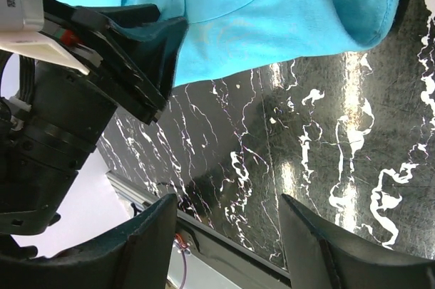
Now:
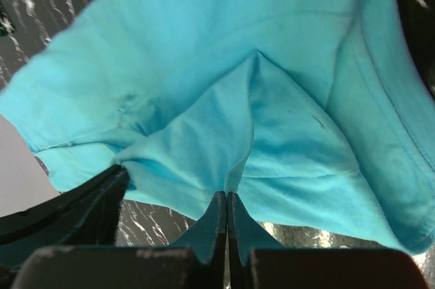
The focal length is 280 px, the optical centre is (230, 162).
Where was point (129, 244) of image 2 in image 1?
[140, 165]
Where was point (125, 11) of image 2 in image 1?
out of view
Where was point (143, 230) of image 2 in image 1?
[150, 142]
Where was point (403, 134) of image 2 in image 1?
out of view
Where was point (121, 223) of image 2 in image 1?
[132, 139]
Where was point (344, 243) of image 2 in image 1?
[313, 86]
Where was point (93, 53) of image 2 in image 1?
out of view
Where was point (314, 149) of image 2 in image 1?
out of view
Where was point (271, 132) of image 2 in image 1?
out of view
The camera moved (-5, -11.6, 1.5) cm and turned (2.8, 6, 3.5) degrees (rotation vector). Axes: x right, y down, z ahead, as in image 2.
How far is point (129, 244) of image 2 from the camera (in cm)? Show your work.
Match in image 1: (140, 165)
Lens distortion: small
Corrected for the turn = (140, 165) rotated by (-2.8, -6, -3.5) degrees = (107, 186)
Parallax in y = 186 - 244 = -58 px
Pixels from centre = 186 - 162 = 24 px
Depth = (focal length * move down - pixels from centre * move ahead) / parallax = (280 * (-11.6) - 24 * 1.5) / (-58) = (-3248 - 36) / (-58) = -3284 / (-58) = 56.6 cm
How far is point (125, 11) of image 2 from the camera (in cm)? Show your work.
Match in image 1: out of view, so can't triangulate
Depth ~ 19.4 cm
